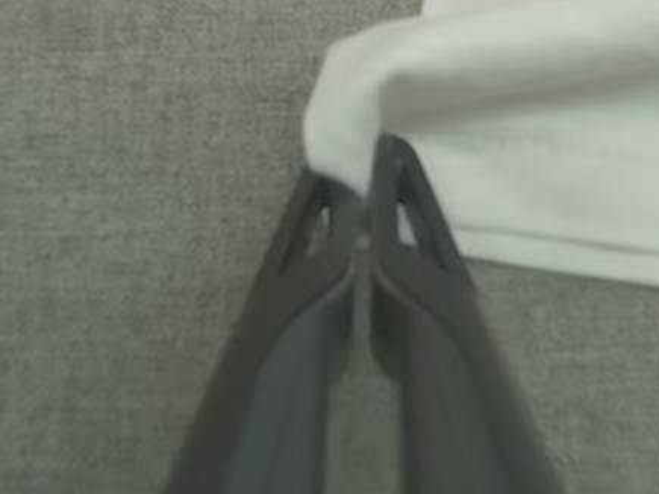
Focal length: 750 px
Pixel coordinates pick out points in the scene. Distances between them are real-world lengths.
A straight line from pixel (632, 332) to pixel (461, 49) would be 4.7cm long.
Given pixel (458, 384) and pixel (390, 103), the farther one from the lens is pixel (390, 103).
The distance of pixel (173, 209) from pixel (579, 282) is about 5.9cm.
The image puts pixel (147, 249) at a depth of 10.4cm.
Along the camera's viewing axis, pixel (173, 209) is 10.4cm out.
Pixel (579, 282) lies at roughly 10.7cm from the camera.
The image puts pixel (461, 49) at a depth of 9.2cm.
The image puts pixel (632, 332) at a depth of 10.6cm.
